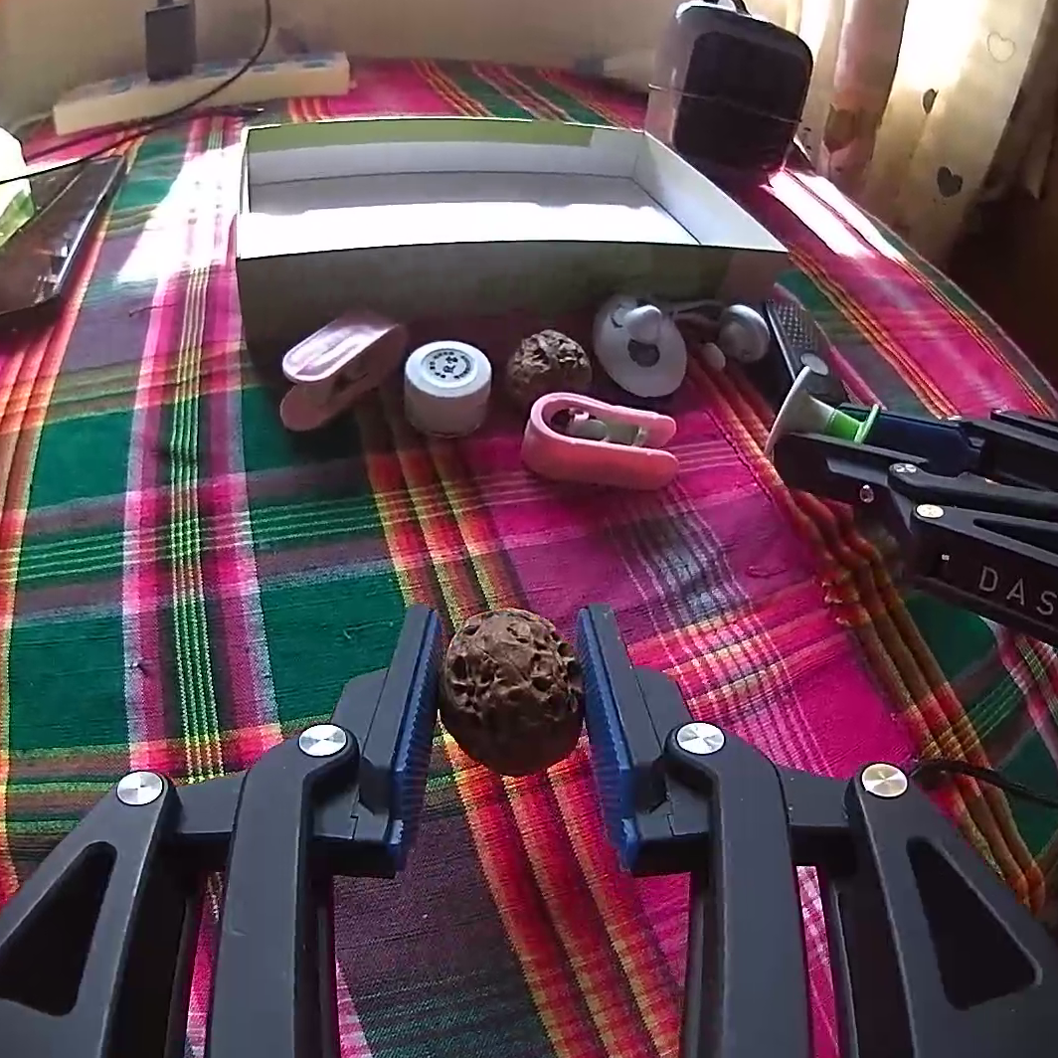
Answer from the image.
A hand reaching in from which edge of the photo is more likely to knock the black phone at pixel (13, 281), left or right? Return JSON.
Answer:
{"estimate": "left"}
Sliding the pink clip at pixel (577, 439) toward the black phone at pixel (13, 281)? Push it right or left, as the camera sees it? Return JSON.
Answer:
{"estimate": "left"}
